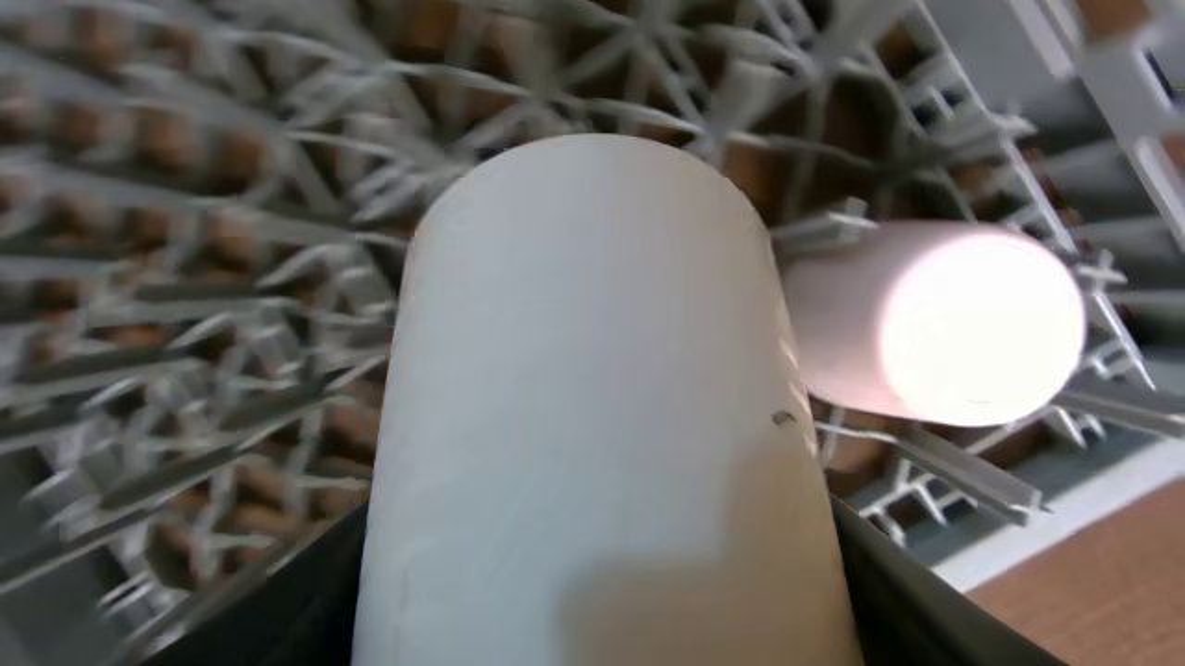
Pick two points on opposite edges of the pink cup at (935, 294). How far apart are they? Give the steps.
Physical size ≈ 5.6 cm
Edge pixels: (935, 222), (935, 422)
Size in pixels = 422 - 222 = 200 px
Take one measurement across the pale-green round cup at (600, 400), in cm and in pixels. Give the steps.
Physical size ≈ 6.1 cm
Edge pixels: (386, 400), (808, 400)
Size in pixels = 808 - 386 = 422 px
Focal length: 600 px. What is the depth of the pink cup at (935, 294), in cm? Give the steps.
Depth = focal length × physical size / size in pixels = 600 × 5.6 / 200 = 16.8 cm
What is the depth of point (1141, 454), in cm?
24.1
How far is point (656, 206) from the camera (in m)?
0.086
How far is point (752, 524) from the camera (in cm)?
6.8
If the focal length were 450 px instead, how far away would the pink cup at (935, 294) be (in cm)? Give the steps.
Depth = focal length × physical size / size in pixels = 450 × 5.6 / 200 = 12.6 cm
